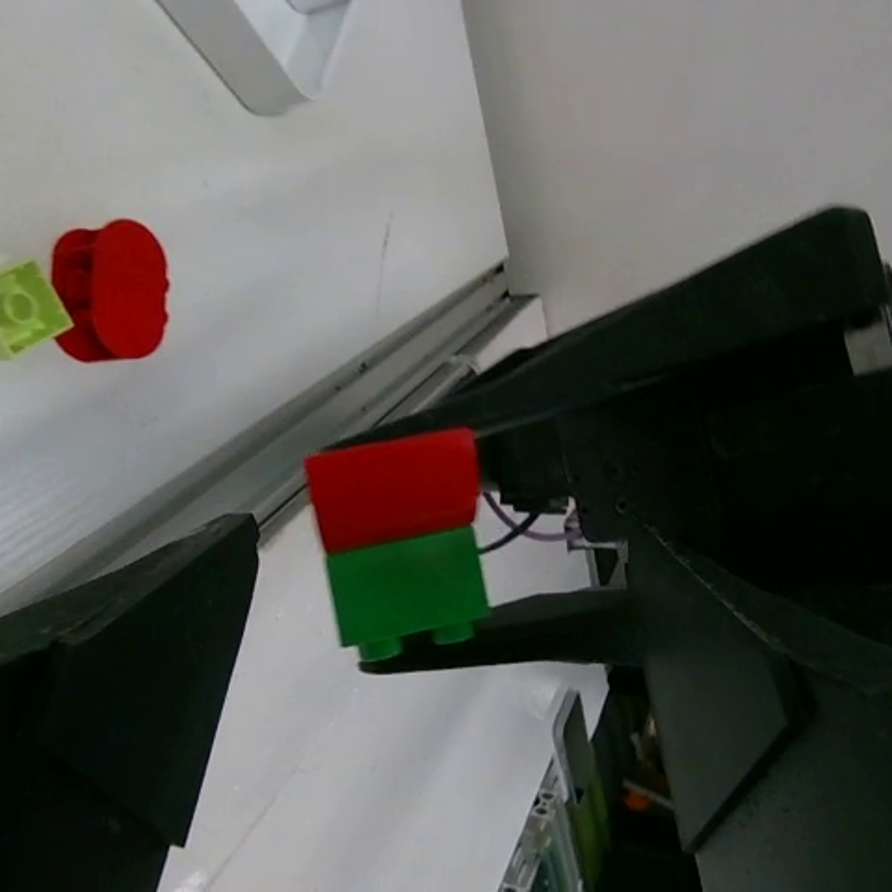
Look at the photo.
Does the lime square brick at (x=10, y=311) sit left of your fingertips? (Y/N) Y
Judging by depth from the camera, is the lime square brick at (x=10, y=311) farther or closer than the green brick at (x=411, y=586)? farther
To bring the green brick at (x=411, y=586) to the lime square brick at (x=10, y=311), is the motion to the right or to the left in the image? left
